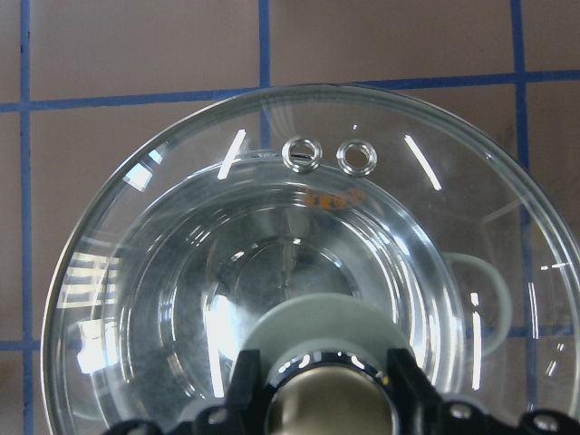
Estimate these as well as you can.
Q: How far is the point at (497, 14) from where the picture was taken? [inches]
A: 15.5
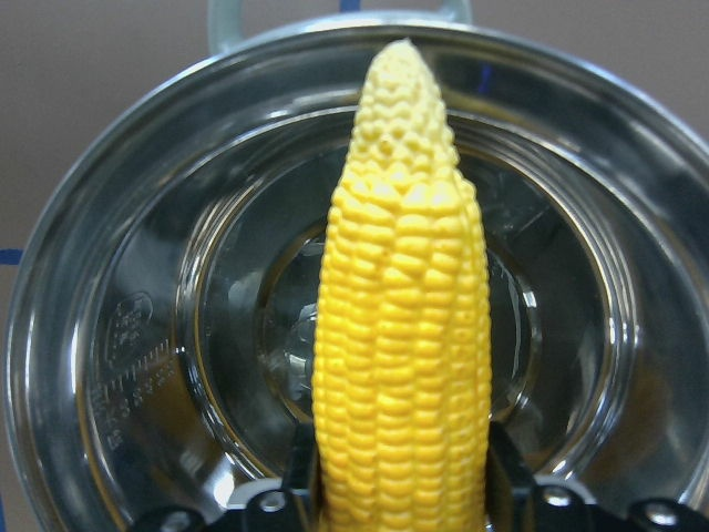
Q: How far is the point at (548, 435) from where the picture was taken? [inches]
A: 9.2
